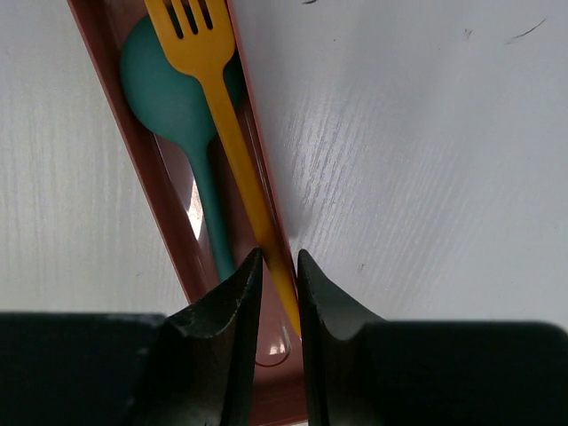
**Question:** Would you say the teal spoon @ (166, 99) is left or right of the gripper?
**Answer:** Left, I think.

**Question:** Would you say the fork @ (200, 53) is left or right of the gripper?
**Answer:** Left, I think.

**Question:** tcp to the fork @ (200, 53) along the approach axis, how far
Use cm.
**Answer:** 2.1cm ahead.

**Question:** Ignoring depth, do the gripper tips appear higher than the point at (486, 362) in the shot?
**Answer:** Yes.

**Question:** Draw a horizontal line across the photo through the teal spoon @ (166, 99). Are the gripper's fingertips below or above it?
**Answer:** The gripper's fingertips appear below the teal spoon @ (166, 99) in the photo.

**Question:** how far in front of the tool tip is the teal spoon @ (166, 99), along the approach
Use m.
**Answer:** I'd say 0.017m.

